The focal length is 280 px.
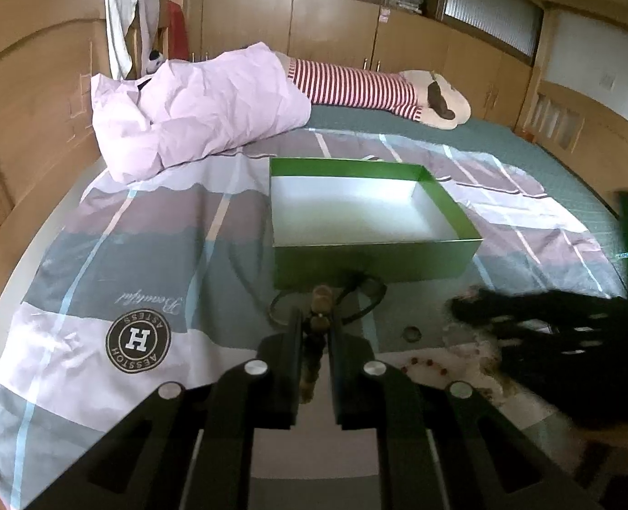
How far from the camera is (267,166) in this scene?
21.24 inches

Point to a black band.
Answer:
(367,293)

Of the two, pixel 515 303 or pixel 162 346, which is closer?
pixel 515 303

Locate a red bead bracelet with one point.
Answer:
[424, 365]

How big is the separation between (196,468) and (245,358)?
23.7 centimetres

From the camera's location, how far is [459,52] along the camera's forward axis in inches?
39.04

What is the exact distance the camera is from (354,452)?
0.205 meters

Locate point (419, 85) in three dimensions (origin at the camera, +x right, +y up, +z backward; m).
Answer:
(0.427, 0.673, -0.918)

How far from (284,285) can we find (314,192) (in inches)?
8.04

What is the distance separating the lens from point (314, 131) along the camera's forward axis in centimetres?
70.6

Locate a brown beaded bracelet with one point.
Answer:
(319, 304)

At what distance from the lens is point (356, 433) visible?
219 millimetres

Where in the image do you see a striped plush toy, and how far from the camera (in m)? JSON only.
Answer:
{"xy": [359, 85], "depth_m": 0.908}

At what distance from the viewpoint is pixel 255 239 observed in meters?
0.387

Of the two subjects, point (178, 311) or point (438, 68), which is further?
point (438, 68)

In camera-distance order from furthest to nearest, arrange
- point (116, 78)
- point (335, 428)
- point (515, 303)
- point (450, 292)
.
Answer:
point (116, 78), point (450, 292), point (335, 428), point (515, 303)

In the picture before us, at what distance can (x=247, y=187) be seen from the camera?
0.475 metres

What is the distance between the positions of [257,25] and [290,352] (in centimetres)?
127.1

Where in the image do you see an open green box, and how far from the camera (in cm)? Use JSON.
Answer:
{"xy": [376, 254], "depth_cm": 30.8}

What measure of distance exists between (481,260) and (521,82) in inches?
61.83

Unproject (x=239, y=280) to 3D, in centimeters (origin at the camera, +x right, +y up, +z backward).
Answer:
(-9.1, -3.1, -33.2)

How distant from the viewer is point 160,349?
25.2 cm

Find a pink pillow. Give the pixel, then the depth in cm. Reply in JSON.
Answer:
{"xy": [194, 113], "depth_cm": 50.1}
